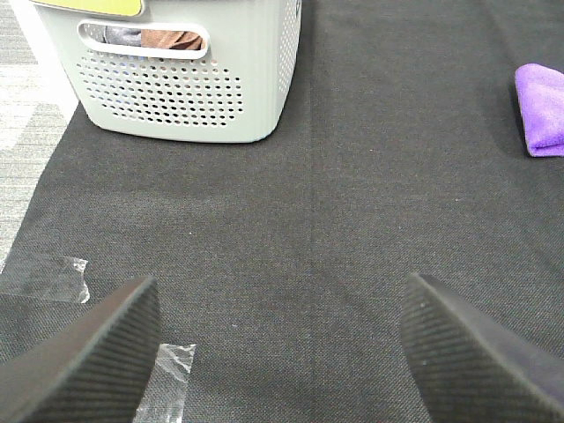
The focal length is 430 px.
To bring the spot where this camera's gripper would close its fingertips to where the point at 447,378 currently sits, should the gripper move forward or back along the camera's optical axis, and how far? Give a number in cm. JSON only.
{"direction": "back", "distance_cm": 2.6}

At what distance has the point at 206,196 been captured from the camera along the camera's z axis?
0.463 meters

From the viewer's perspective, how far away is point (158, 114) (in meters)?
0.478

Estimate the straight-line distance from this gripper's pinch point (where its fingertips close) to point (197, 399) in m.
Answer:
0.258

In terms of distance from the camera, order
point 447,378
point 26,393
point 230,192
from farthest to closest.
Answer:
1. point 230,192
2. point 447,378
3. point 26,393

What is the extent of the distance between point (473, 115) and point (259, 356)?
39.2 centimetres

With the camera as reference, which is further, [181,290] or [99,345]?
[181,290]

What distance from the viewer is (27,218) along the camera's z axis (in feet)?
1.465

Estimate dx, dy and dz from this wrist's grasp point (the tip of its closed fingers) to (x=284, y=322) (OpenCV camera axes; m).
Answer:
(0.003, 0.080, 0.253)

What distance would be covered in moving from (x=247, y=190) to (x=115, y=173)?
0.491 feet

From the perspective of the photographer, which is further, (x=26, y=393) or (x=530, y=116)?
(x=530, y=116)

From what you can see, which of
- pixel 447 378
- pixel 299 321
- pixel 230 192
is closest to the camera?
pixel 447 378

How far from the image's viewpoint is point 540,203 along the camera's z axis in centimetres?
45.5

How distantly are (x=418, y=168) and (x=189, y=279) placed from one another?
0.275 metres

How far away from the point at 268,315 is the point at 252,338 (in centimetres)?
2.4

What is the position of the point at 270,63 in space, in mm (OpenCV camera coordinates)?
(-9, -126, 429)

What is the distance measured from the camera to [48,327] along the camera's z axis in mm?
373

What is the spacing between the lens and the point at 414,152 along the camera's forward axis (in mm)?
504

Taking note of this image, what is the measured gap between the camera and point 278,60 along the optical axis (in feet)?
1.464

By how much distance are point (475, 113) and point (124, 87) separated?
0.414m

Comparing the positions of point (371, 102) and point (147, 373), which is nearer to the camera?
point (147, 373)

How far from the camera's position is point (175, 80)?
0.432 metres

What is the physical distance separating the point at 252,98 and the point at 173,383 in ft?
0.907

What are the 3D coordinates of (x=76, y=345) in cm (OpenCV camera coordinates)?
(-3.8, 2.8, 8.1)

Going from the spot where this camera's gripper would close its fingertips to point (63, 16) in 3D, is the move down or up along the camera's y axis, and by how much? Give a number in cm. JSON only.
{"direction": "up", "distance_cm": 18.6}

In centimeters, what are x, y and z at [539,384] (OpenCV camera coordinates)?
(4.1, 3.0, 6.9)

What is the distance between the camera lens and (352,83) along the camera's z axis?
0.585 m
